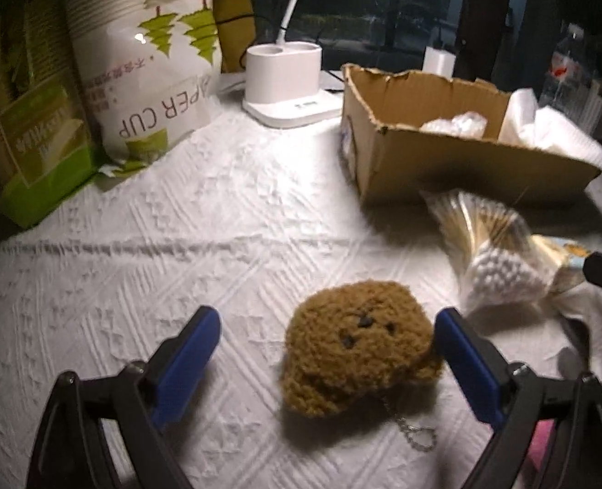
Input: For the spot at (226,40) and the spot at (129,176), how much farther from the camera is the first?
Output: 4.3 inches
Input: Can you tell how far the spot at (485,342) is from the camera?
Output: 3.1 inches
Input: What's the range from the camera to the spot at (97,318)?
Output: 5.2 inches
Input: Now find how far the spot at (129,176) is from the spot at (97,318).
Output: 5.5 inches
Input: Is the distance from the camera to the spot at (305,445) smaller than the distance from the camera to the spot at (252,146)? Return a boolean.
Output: true
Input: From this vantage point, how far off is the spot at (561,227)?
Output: 7.1 inches
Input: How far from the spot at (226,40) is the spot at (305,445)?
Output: 18.2 inches
